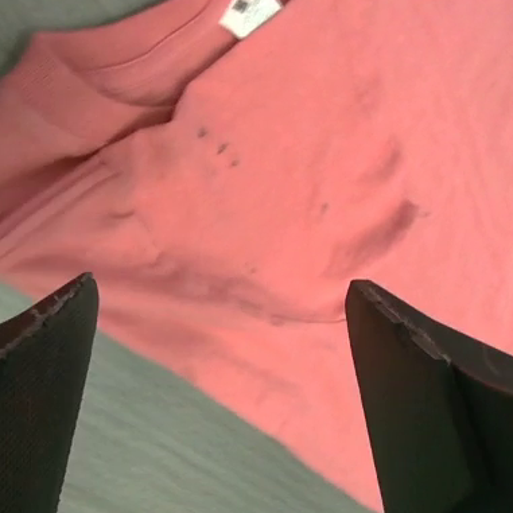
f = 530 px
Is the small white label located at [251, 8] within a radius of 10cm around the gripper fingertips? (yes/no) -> No
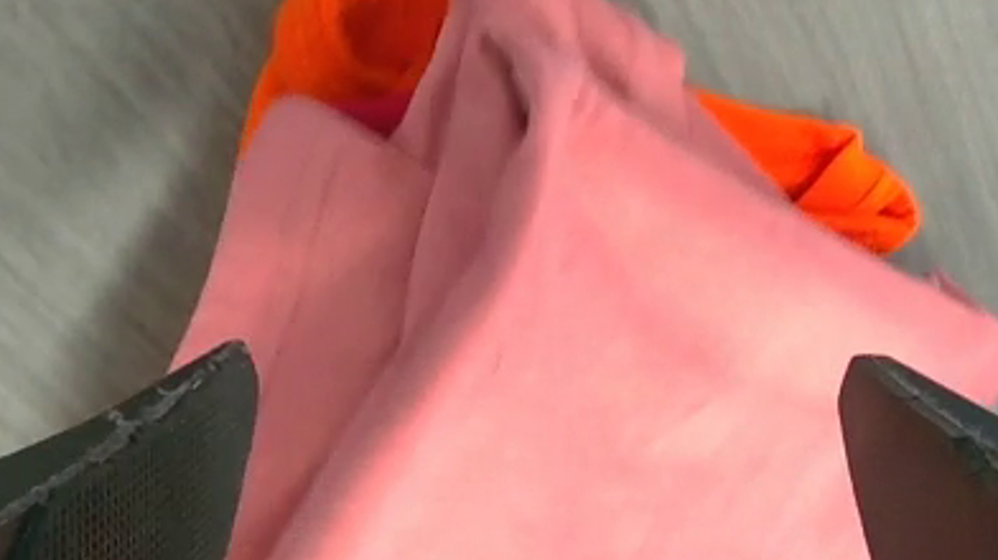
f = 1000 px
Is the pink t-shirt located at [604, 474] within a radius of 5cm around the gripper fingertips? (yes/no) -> No
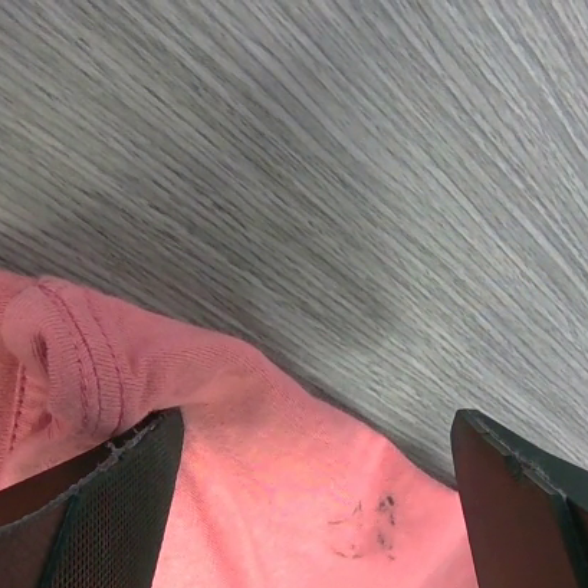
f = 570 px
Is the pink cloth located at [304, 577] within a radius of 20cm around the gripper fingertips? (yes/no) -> Yes
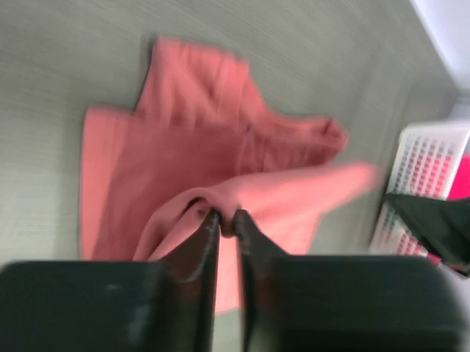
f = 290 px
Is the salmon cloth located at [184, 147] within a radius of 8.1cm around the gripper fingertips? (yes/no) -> No
